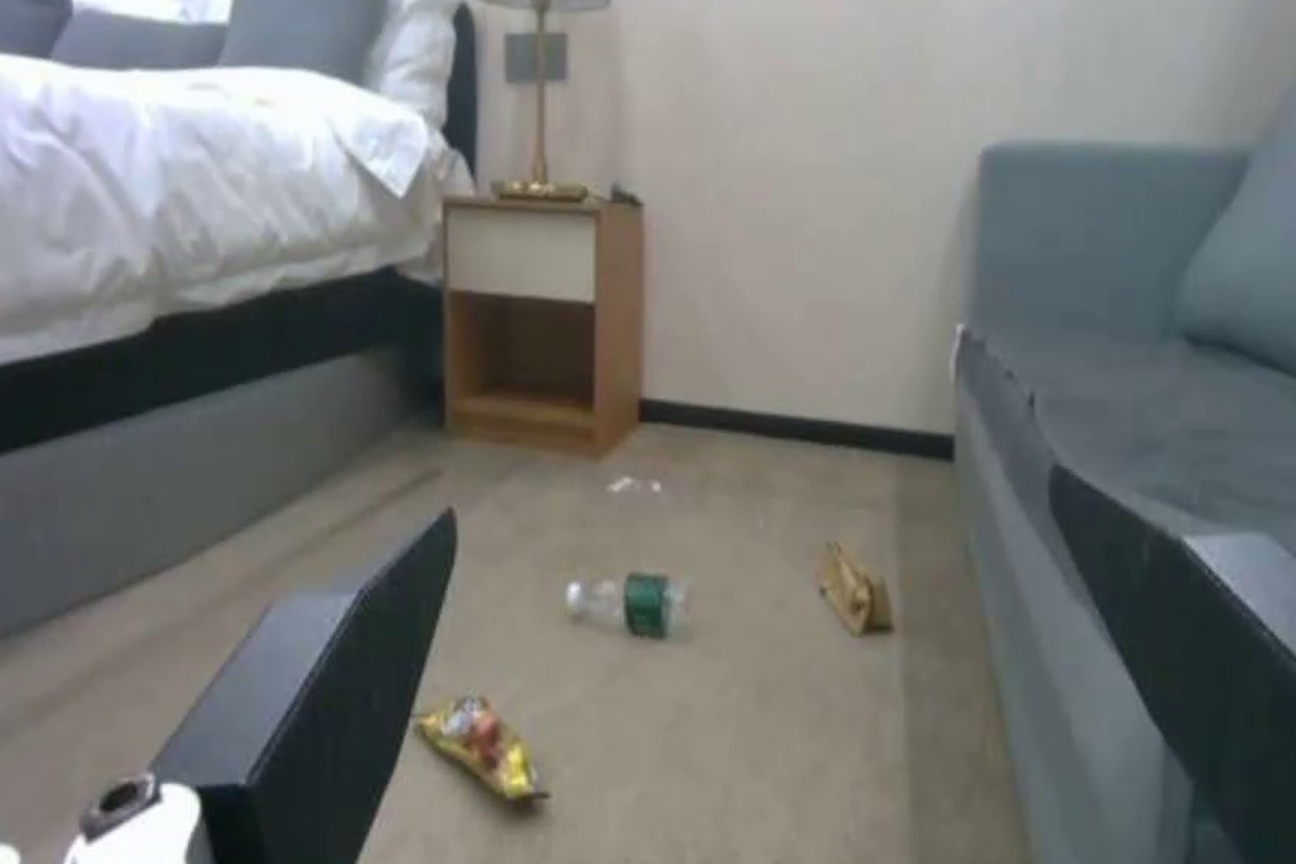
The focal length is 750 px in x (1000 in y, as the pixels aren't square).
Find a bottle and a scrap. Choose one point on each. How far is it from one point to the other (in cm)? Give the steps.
Bottle: at (633, 599), depth ~ 104.2 cm
Scrap: at (854, 590), depth ~ 110.8 cm
Offset in the image plane ~ 32.2 cm
Depth offset = 110.8 - 104.2 = 6.6 cm
Total distance = sqrt(offset in the image plane**2 + depth offset**2) = sqrt(32.2**2 + 6.6**2) = 32.9 cm
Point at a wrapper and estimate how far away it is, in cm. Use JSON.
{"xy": [480, 745], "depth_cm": 80.8}
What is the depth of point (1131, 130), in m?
1.655
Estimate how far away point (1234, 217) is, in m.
1.341
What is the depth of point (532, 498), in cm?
149.6
